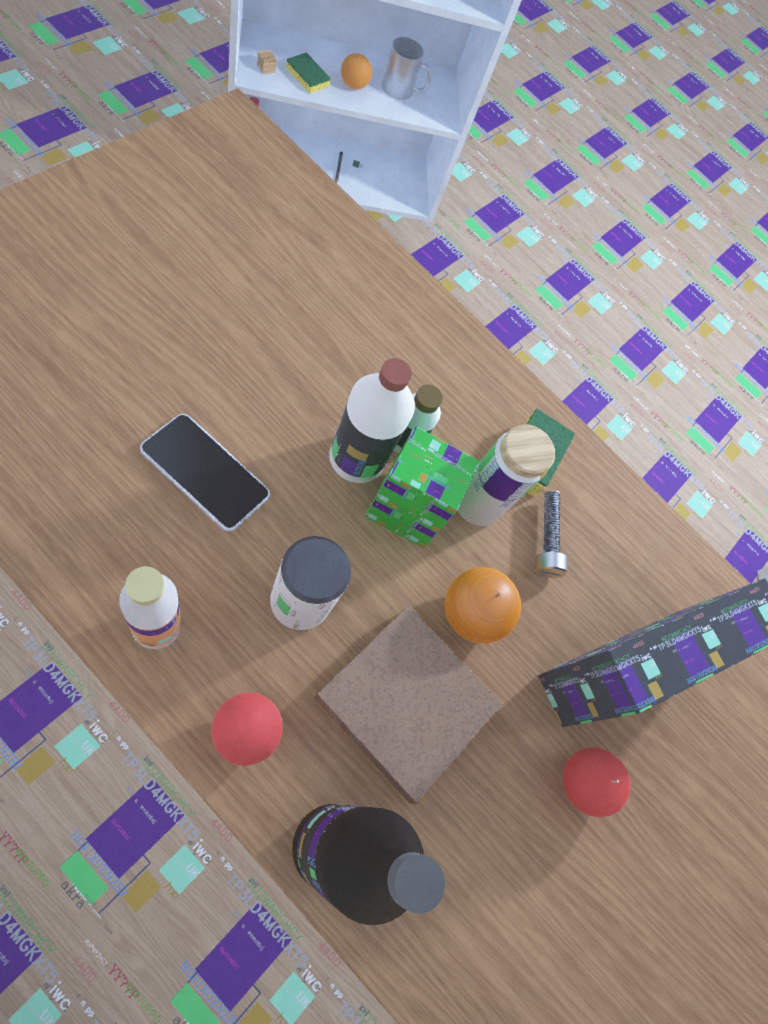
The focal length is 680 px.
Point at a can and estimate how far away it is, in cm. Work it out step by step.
Position in the image: (309, 582)
Edges: (278, 572), (341, 594)
Span in the image = sqrt((341 - 278)^2 + (594 - 572)^2) = 67 px
Actual span ≈ 6.1 cm
Distance from the camera = focal length * actual span / span in the image = 680 * 6.1 / 67 = 61.9 cm
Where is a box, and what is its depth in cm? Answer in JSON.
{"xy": [660, 658], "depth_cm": 65.1}
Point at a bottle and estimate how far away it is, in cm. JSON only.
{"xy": [366, 863], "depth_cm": 45.0}
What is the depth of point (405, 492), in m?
0.71
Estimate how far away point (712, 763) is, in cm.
78.9
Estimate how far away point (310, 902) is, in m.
0.64
